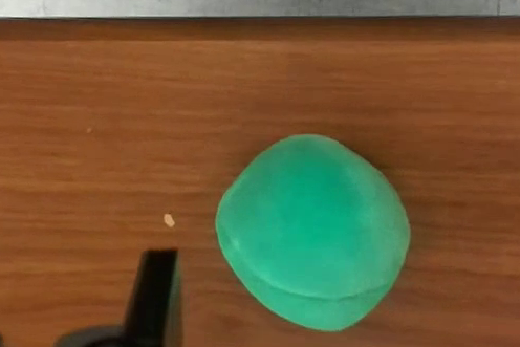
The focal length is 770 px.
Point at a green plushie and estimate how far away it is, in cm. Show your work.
Location: (312, 221)
Opposite edges: (248, 165), (381, 298)
Size in pixels = sqrt((381 - 248)^2 + (298 - 165)^2) = 188 px
True size ≈ 6.3 cm
Distance from the camera = focal length * true size / size in pixels = 770 * 6.3 / 188 = 25.8 cm
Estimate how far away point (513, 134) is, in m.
0.293
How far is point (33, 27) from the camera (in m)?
0.310
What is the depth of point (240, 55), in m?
0.298
